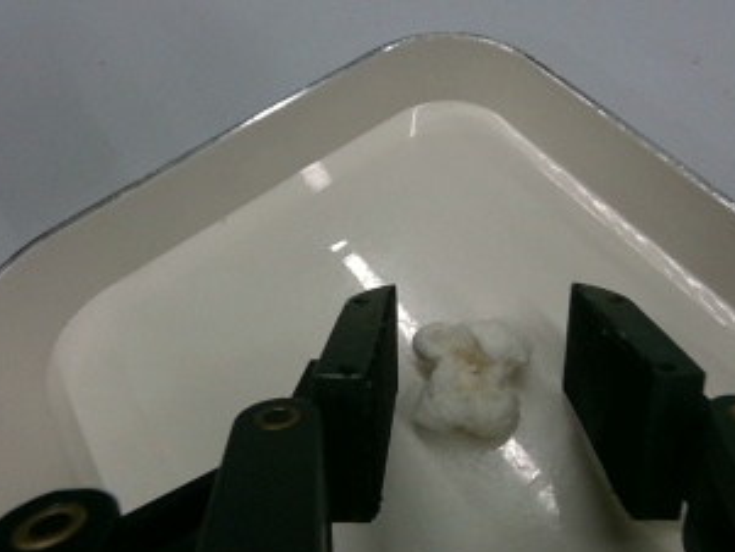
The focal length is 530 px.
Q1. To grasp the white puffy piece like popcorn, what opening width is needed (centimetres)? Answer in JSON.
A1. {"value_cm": 1.9}

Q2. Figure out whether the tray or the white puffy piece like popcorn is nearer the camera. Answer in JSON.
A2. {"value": "white puffy piece like popcorn"}

